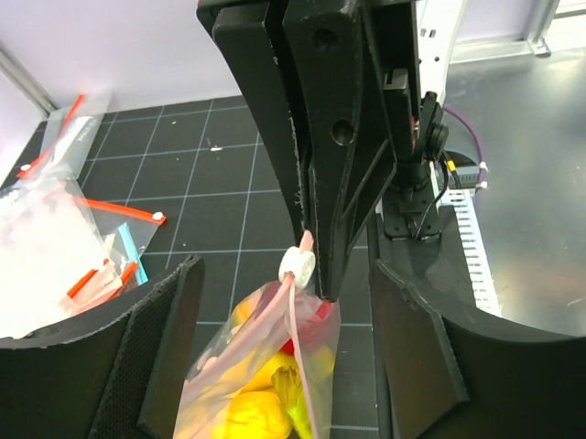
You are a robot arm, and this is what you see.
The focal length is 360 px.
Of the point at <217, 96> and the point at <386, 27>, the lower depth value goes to the point at <386, 27>.
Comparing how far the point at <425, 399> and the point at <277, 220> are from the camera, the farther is the point at <277, 220>.
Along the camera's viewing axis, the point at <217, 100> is 27.8 in out.
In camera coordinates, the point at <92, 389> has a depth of 2.5 in.
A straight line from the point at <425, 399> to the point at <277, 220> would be 17.4 in long.
